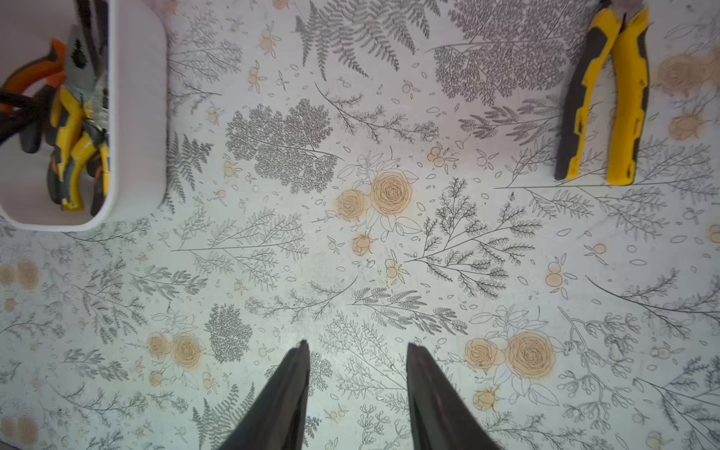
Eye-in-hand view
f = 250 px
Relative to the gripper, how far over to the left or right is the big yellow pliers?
20.4 centimeters right.
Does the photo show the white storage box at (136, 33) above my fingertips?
Yes.
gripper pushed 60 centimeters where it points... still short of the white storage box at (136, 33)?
No.
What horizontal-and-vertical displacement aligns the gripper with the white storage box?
22.1 centimeters left and 13.2 centimeters up.
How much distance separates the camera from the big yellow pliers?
19.6 centimeters.
